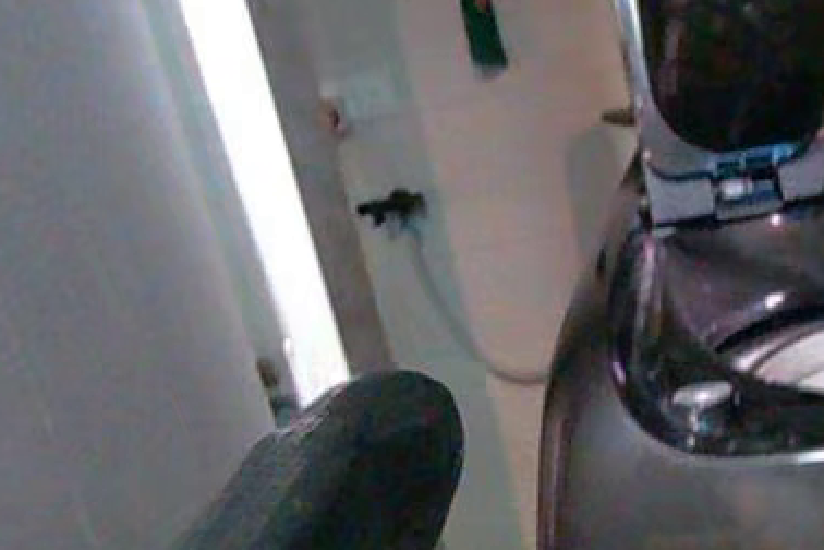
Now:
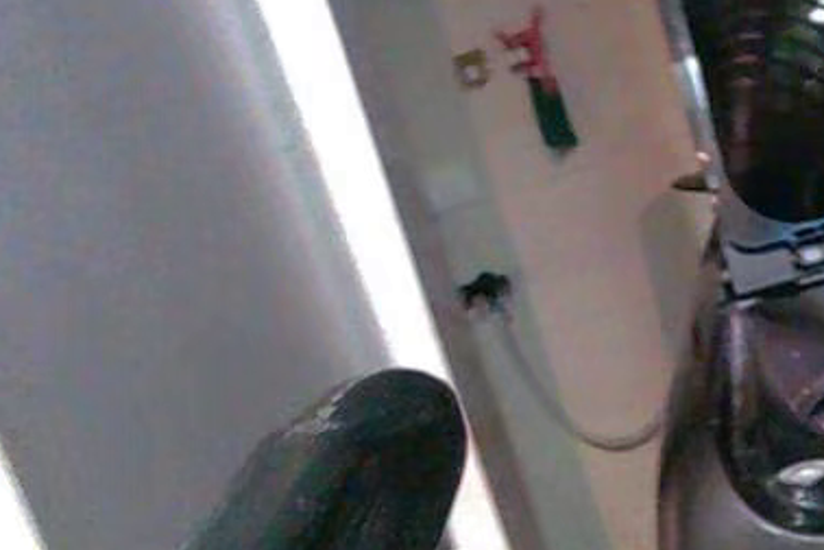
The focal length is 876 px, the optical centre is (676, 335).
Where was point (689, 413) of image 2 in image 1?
[585, 331]
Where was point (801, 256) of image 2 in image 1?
[722, 189]
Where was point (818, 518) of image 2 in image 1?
[710, 442]
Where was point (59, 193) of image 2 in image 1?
out of view
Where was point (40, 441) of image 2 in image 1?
out of view
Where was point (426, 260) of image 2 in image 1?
[301, 123]
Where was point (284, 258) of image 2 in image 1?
[126, 94]
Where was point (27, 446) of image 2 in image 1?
out of view
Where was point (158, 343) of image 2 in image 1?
out of view
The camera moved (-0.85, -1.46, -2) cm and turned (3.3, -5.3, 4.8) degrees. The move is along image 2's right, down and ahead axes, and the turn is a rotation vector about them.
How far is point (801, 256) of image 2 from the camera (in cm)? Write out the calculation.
Same point in image 1: (722, 189)
Lens distortion: small
With the camera's turn undone = (722, 189) rotated by (-3.3, 5.3, -4.8) degrees = (793, 233)
Disparity in y = 233 - 256 = -23 px
Pixels from centre = 233 - 335 = -102 px
Depth = (focal length * move down - pixels from centre * move ahead) / disparity = (876 * (-1.46) - (-102) * (-2)) / (-23) = (-1278.96 - 204) / (-23) = -1482.96 / (-23) = 64.5 cm
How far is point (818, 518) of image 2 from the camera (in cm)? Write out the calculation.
Same point in image 1: (710, 442)
Lens distortion: small
With the camera's turn undone = (710, 442) rotated by (-3.3, 5.3, -4.8) degrees = (803, 488)
Disparity in y = 488 - 518 = -30 px
Pixels from centre = 488 - 335 = 153 px
Depth = (focal length * move down - pixels from centre * move ahead) / disparity = (876 * (-1.46) - 153 * (-2)) / (-30) = (-1278.96 - (-306)) / (-30) = -972.96 / (-30) = 32.4 cm
